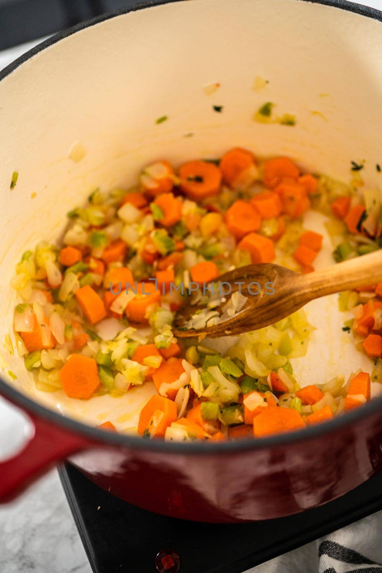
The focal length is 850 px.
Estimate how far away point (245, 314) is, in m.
0.470
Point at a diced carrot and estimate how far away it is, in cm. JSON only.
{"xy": [276, 422], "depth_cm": 41.8}
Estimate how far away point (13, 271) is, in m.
0.488
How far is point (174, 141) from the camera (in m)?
0.550
